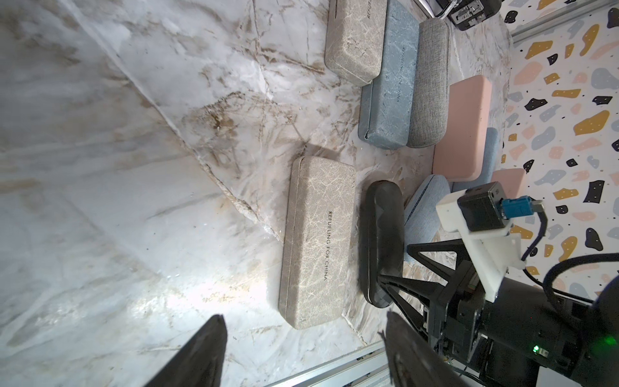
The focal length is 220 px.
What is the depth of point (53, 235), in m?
0.136
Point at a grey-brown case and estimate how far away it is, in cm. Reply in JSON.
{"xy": [321, 196], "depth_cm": 21.3}
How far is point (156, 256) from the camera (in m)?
0.168
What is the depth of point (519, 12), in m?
0.601
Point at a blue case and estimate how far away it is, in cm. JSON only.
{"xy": [388, 94], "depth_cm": 26.3}
